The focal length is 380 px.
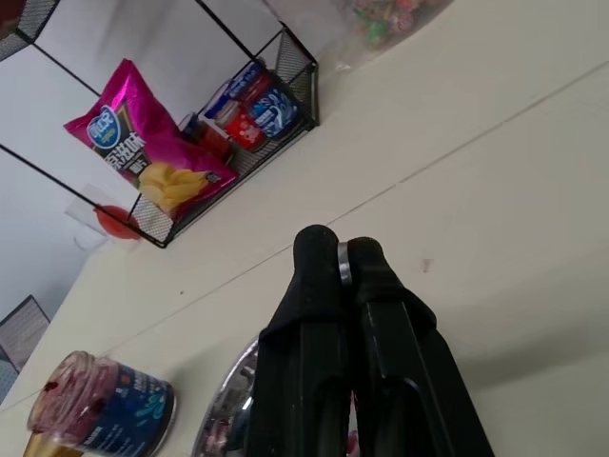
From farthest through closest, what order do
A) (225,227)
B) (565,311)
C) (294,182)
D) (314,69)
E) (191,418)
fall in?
(314,69), (225,227), (294,182), (191,418), (565,311)

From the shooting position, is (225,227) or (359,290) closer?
(359,290)

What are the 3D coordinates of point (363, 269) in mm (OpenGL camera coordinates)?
(14, -9, -81)

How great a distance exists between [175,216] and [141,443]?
0.34m

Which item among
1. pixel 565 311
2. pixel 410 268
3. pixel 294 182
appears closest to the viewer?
pixel 565 311

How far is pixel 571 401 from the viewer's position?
0.401 ft

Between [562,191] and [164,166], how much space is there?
0.42m

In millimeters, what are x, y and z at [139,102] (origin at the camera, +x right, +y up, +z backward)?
(-191, 150, -444)

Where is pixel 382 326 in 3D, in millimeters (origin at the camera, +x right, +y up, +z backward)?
(14, -17, -64)

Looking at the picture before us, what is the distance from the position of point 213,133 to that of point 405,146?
0.35 metres

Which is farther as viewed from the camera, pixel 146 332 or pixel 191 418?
pixel 146 332

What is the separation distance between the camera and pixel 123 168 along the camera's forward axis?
0.48 metres

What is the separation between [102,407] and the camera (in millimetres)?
248

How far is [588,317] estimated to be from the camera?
0.13 m

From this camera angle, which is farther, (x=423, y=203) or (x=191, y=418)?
(x=191, y=418)

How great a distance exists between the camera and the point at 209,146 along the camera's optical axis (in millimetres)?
534

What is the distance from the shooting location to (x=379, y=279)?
7.6 cm

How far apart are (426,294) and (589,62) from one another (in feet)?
0.52

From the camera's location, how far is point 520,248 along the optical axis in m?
0.17

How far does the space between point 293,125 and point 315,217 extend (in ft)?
0.54

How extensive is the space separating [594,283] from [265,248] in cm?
24.3

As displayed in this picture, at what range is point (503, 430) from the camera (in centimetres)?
12.9

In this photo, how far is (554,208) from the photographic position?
16.7 cm
